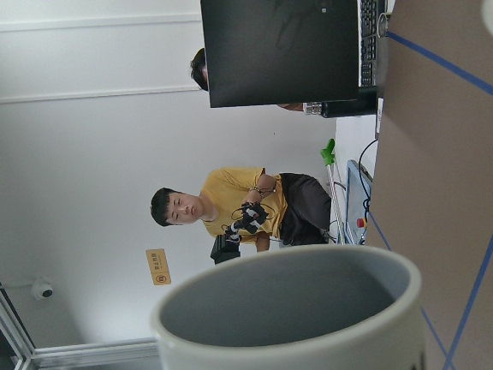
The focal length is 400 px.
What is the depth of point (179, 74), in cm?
257.7
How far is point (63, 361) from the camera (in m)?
1.191
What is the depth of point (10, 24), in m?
2.315
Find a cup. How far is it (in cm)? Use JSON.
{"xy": [303, 327], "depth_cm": 16.3}
